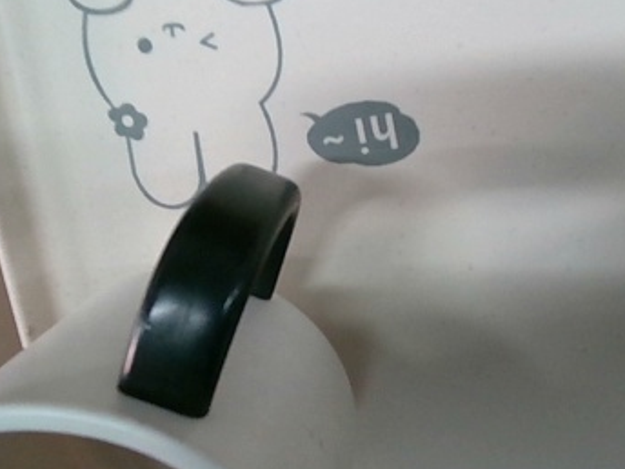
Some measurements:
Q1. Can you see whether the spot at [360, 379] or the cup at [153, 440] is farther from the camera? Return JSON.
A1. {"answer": "spot at [360, 379]"}

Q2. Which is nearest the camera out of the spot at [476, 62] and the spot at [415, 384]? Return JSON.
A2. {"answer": "spot at [476, 62]"}

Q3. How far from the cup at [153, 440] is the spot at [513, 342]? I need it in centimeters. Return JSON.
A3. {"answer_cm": 10.4}

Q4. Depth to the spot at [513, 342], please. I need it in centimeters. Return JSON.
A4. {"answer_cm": 18.3}

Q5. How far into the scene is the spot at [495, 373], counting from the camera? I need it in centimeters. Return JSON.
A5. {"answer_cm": 18.7}

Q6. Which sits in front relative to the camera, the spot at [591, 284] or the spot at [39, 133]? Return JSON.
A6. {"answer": "spot at [591, 284]"}

